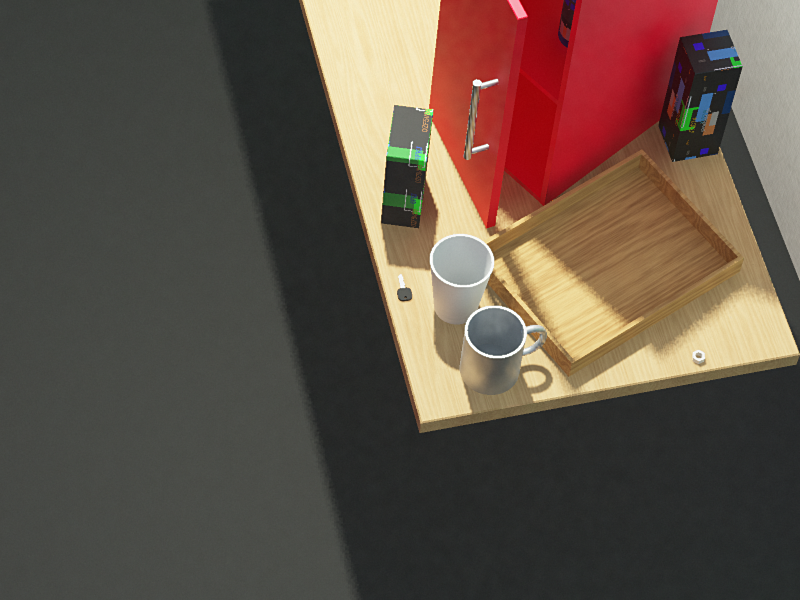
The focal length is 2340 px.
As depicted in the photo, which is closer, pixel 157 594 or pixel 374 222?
pixel 374 222

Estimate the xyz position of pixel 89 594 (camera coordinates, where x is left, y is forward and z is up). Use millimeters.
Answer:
(505, 3811, -479)

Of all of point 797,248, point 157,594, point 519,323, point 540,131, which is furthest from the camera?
point 797,248

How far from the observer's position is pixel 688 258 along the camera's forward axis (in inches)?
131.59

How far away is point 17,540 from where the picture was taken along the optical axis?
3.857 meters

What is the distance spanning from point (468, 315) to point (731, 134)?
4.296ft

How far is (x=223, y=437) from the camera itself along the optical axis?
13.071ft

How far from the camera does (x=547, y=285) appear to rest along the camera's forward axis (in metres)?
3.304

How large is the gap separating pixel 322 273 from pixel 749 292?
106.6cm

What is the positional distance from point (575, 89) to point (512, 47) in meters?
0.192

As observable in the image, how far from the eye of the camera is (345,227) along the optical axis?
166.69 inches

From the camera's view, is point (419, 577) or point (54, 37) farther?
point (54, 37)

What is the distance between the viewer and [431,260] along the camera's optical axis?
3.181 m

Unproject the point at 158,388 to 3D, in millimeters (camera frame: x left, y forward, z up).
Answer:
(415, 4029, -152)

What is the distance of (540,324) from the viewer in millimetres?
3229

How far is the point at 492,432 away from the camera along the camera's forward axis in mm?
4019

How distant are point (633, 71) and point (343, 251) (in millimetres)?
1047
